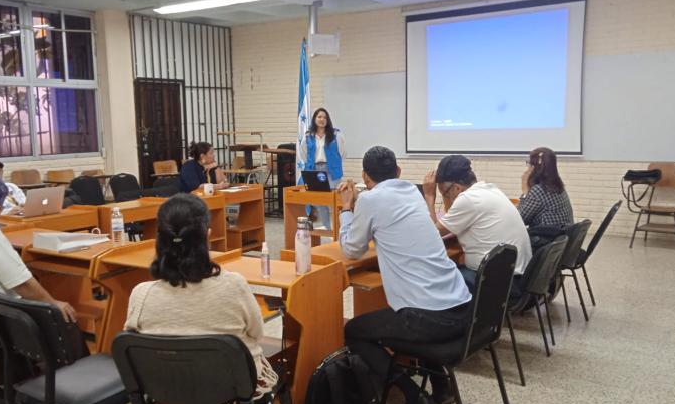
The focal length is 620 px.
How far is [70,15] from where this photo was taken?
27.2 feet

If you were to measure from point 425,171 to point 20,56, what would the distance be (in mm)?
5414

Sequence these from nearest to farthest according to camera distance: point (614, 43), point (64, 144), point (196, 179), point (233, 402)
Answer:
point (233, 402) → point (196, 179) → point (614, 43) → point (64, 144)

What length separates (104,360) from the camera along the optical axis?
2.51 meters

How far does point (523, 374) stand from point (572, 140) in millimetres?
4764

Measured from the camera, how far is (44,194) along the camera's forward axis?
4.20 metres

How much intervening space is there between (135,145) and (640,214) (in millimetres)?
6659

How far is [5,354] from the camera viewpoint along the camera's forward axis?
7.67 feet

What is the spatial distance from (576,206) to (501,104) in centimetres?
156

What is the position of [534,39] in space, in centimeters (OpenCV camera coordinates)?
(238, -197, 753)

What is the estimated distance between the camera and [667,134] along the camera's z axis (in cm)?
689

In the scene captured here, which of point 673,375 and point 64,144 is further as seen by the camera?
point 64,144

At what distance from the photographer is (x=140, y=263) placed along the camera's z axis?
9.57ft

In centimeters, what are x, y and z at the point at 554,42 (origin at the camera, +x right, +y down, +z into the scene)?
(257, -190, 740)

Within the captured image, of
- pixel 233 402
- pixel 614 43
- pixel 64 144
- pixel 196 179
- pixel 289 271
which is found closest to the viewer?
pixel 233 402

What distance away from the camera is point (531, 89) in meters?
7.62

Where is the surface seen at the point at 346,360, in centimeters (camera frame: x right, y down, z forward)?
(3, 64, 252)

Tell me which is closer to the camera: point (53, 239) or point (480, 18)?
point (53, 239)

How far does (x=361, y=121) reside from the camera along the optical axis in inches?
356

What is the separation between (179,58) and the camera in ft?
31.2

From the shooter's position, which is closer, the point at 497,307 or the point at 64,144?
the point at 497,307

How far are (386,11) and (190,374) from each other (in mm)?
7568

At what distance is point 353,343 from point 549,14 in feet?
19.4
